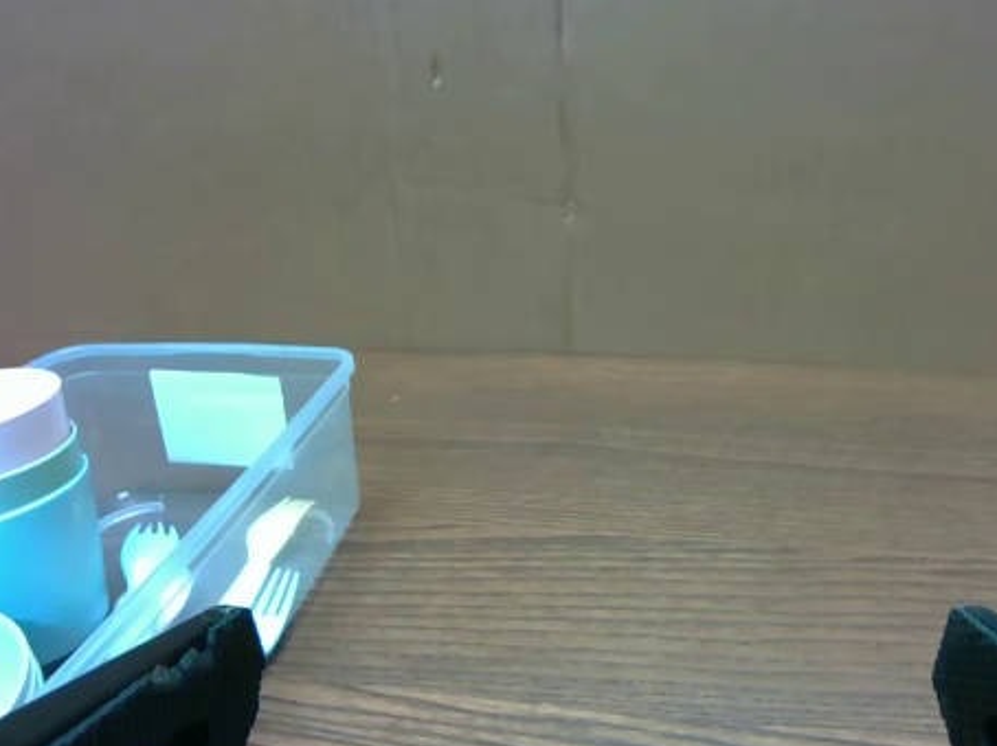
Teleop check — nudging the hand 40 centimetres forward, would it still be short of the teal bowl at (16,488)? (yes/no) no
What direction, left or right, puts the gripper in line with the teal bowl at (16,488)? Relative to my fingers, the teal bowl at (16,488) is on my left.
